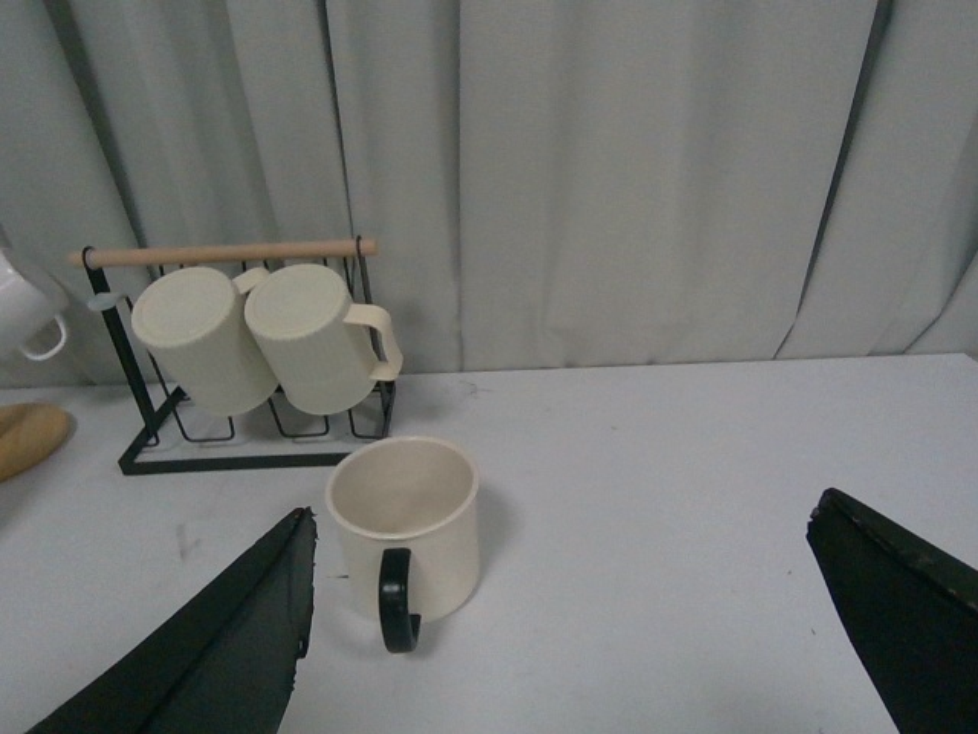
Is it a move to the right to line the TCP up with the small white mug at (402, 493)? Nope
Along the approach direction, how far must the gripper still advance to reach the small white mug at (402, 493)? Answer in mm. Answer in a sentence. Along the gripper's pointing direction, the small white mug at (402, 493) lies ahead of the fingertips by 261mm.
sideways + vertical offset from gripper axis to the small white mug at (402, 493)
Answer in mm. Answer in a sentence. Aligning the claw with the small white mug at (402, 493) in the end effector's frame takes 72mm to the left and 224mm down.
